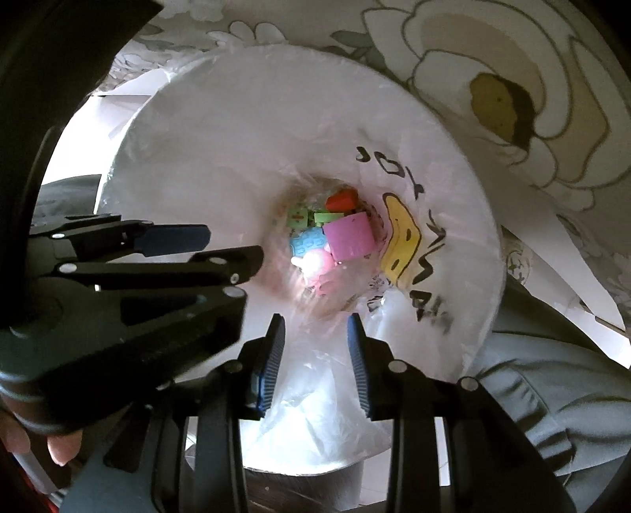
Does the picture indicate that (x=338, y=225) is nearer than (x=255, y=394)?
No

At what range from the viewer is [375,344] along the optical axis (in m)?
0.095

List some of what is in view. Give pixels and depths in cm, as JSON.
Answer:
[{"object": "red block", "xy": [341, 200], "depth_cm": 31.1}]

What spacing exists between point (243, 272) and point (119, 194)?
12.2cm

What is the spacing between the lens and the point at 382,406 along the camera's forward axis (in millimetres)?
64

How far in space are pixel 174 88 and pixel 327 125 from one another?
0.328ft

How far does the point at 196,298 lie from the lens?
6.1cm

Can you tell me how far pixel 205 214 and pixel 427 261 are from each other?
20.1cm

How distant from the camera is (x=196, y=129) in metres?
0.134

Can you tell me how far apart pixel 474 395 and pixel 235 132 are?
8.00 inches

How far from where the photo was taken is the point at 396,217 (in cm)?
20.4

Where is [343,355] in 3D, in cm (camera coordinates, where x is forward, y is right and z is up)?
(17.2, 1.8, -7.0)

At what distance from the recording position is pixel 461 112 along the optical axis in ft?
0.204

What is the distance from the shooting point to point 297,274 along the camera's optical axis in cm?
35.3

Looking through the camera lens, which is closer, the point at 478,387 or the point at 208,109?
the point at 478,387

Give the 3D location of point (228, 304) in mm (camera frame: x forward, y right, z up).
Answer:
(63, -25, -12)

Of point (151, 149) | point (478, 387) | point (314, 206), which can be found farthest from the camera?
point (314, 206)

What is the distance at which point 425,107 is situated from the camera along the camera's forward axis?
6.8 centimetres
